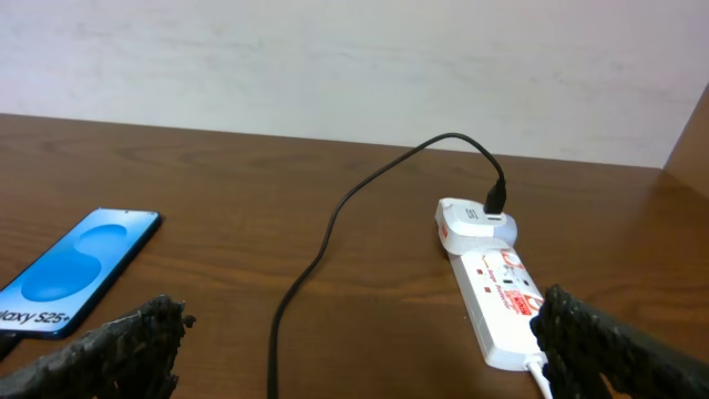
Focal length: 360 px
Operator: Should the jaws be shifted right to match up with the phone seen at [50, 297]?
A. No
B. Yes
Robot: A
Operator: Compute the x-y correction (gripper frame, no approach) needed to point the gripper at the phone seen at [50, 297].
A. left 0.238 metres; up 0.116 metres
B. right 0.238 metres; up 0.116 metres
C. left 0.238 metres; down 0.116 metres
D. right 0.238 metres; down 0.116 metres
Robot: C
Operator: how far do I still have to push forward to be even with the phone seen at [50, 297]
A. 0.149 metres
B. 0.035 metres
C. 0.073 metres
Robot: A
